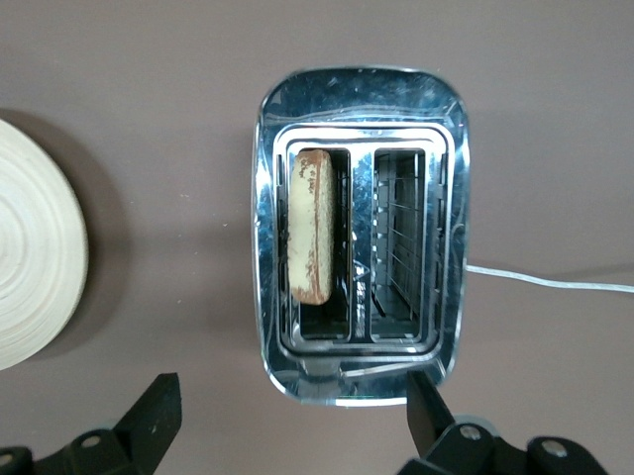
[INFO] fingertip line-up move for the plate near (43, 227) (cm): 30 left / 4 up
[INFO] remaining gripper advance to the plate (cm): 27
